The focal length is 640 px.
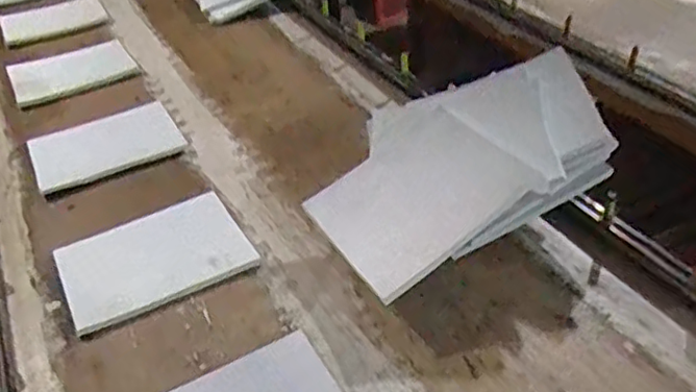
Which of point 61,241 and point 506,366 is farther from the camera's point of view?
point 61,241

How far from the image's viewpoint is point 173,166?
3.694 feet

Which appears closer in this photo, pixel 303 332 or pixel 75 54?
pixel 303 332

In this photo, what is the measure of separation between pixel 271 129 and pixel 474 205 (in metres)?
0.500

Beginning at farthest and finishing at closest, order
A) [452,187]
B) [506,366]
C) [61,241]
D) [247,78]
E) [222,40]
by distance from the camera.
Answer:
1. [222,40]
2. [247,78]
3. [61,241]
4. [452,187]
5. [506,366]

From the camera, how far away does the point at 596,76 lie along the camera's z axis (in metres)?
1.315

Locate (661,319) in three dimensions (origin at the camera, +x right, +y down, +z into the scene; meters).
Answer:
(0.403, 0.159, 0.823)

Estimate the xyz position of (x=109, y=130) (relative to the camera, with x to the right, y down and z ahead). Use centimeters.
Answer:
(-45.5, -12.4, 122.2)

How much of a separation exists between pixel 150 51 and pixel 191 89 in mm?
192

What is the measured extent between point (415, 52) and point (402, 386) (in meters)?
1.258

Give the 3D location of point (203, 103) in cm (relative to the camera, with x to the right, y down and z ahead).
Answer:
(-29.2, -18.7, 129.4)

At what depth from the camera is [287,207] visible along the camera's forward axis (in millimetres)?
1032

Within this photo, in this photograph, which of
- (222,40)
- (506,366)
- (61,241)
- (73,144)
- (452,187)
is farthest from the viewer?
(222,40)

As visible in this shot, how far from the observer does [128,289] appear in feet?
2.947

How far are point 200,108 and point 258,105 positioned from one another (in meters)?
0.119

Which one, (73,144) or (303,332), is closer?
(303,332)

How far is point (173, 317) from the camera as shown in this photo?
87.3 cm

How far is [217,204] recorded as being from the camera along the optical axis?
1033mm

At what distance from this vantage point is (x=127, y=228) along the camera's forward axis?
101.2 centimetres

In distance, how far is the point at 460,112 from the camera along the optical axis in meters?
0.963

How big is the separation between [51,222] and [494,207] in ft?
2.259

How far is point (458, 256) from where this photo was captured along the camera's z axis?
0.896 meters

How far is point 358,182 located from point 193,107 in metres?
0.502
